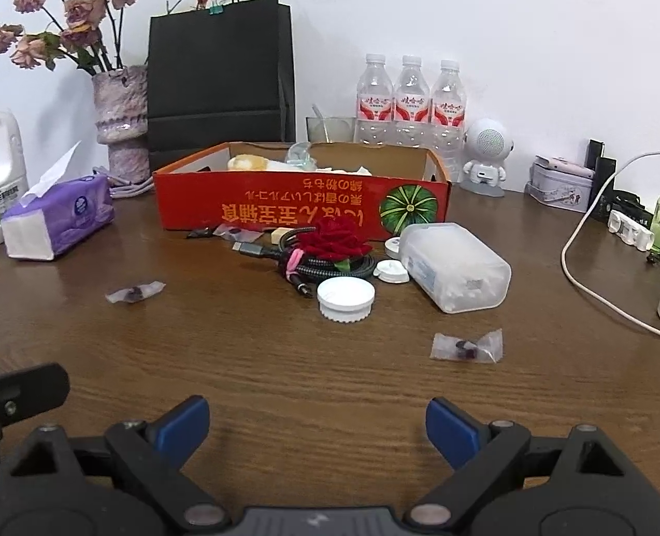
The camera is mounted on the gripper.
From where this photo was taken, how far away is the spot at pixel (519, 257)? -> It's roughly 15.3 inches from the lens.
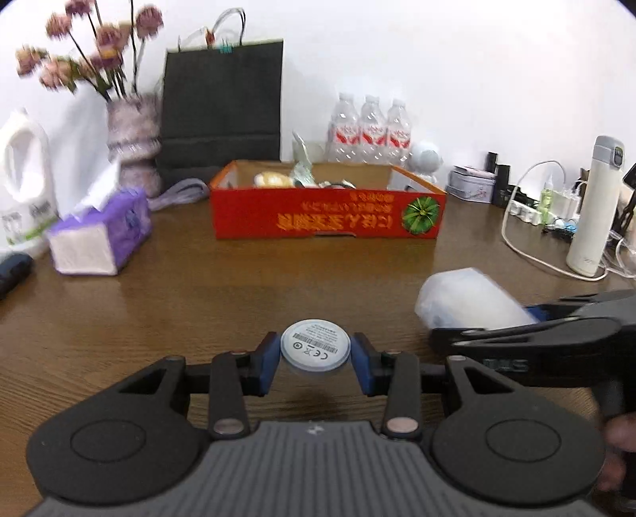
From where this photo was taken, how far away is the spot at pixel (251, 405)? -> It's roughly 6.6 inches from the lens.
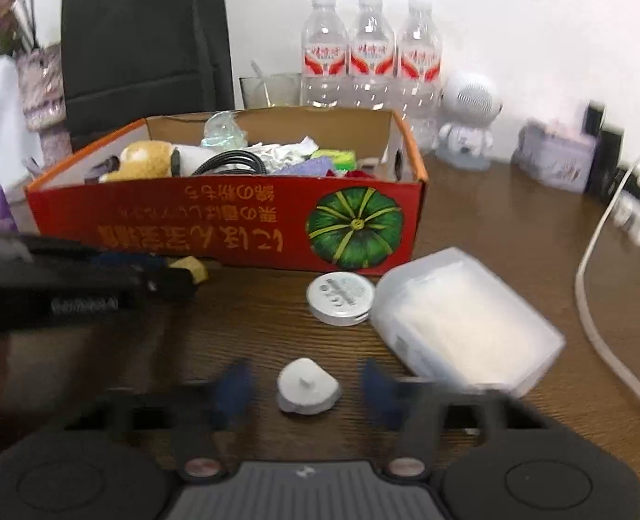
From where this photo was taken, how far away is the spot at pixel (580, 421)? -> It's roughly 5.2 inches from the lens.
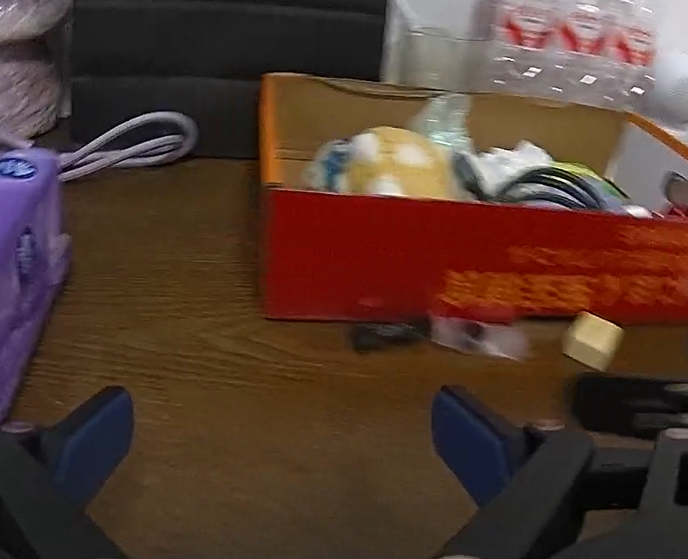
From where this photo was taken, how far away is the spot at pixel (239, 84)? -> It's roughly 18.2 inches from the lens.
